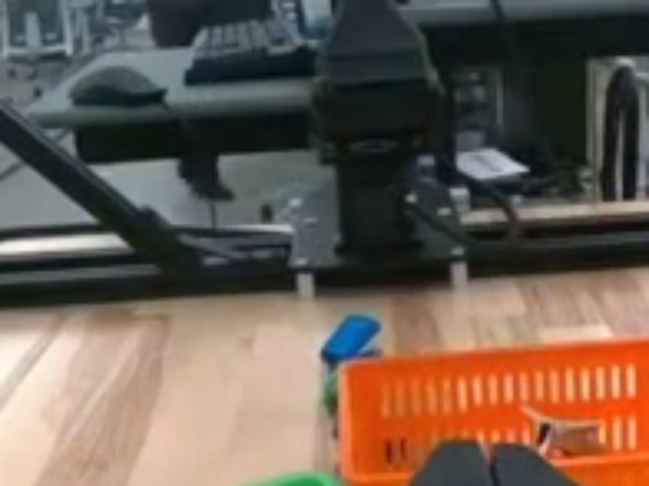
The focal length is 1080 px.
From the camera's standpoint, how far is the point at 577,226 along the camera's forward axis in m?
0.80

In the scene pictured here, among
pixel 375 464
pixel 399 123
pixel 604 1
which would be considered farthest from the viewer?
pixel 604 1

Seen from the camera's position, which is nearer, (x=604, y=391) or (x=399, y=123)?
(x=604, y=391)

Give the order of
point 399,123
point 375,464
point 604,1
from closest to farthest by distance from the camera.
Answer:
point 375,464 → point 399,123 → point 604,1

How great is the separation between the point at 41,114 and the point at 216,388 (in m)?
0.62

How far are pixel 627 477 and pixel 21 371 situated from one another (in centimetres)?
40.5

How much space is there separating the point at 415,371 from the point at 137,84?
30.98 inches

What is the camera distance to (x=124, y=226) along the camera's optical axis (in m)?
0.76

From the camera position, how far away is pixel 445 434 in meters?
0.48

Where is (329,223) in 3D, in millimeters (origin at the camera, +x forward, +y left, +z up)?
(801, -5, 14)

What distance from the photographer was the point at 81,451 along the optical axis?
54.7cm

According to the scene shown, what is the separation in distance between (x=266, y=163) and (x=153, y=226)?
0.40m

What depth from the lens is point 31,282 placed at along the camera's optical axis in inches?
30.45

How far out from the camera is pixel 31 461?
540 millimetres

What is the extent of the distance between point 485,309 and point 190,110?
53.0 centimetres

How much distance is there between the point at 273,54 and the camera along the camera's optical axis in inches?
49.57

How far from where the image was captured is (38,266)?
0.81m

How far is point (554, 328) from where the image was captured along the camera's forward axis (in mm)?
650

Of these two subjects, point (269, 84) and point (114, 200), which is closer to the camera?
point (114, 200)

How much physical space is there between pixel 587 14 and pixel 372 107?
50.5cm

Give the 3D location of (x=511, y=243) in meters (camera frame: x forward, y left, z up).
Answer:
(0.761, -0.134, -0.001)

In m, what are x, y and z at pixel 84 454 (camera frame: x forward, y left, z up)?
(0.543, 0.120, -0.107)

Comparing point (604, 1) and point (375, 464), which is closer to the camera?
point (375, 464)
